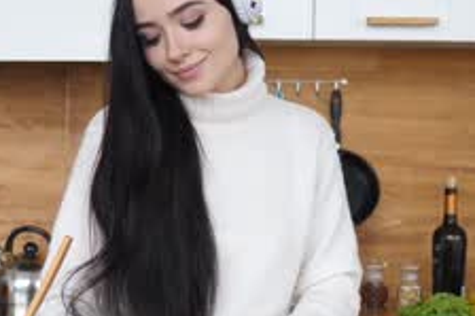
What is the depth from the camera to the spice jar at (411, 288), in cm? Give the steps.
Edge pixels: (407, 264), (407, 306)
Actual size parallel to the image plane ≈ 11.9 cm
Size in pixels = 306 - 264 = 42 px
Focal length ≈ 1150 px
Distance = focal length · actual size / size in pixels = 1150 · 11.9 / 42 = 325.8 cm
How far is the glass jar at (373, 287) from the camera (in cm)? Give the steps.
Edge pixels: (375, 262), (375, 311)
Actual size parallel to the image plane ≈ 14.0 cm
Size in pixels = 311 - 262 = 49 px
Distance = focal length · actual size / size in pixels = 1150 · 14.0 / 49 = 328.6 cm
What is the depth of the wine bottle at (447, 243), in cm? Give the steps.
Edge pixels: (449, 178), (449, 294)
Actual size parallel to the image plane ≈ 33.1 cm
Size in pixels = 294 - 178 = 116 px
Distance = focal length · actual size / size in pixels = 1150 · 33.1 / 116 = 328.1 cm
